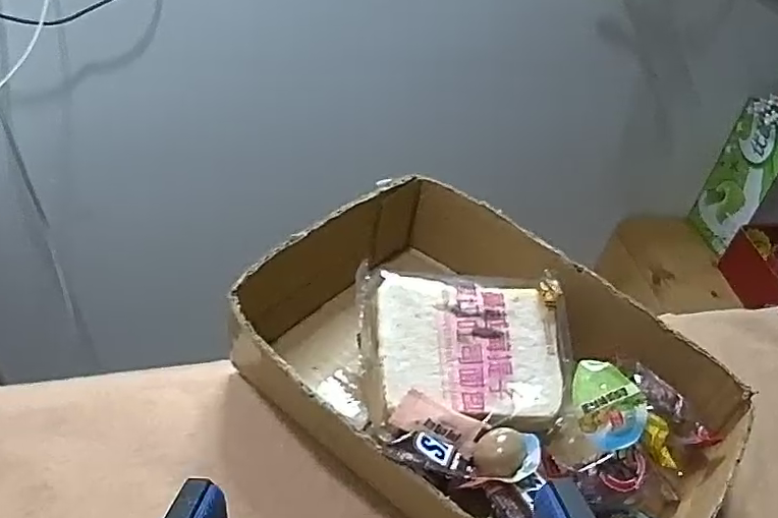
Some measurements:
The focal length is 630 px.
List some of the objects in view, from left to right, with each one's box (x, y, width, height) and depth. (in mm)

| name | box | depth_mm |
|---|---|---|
| packaged white bread | [358, 268, 209, 162] | 328 |
| brown round candy | [471, 427, 58, 52] | 296 |
| green snack packet | [570, 359, 78, 95] | 308 |

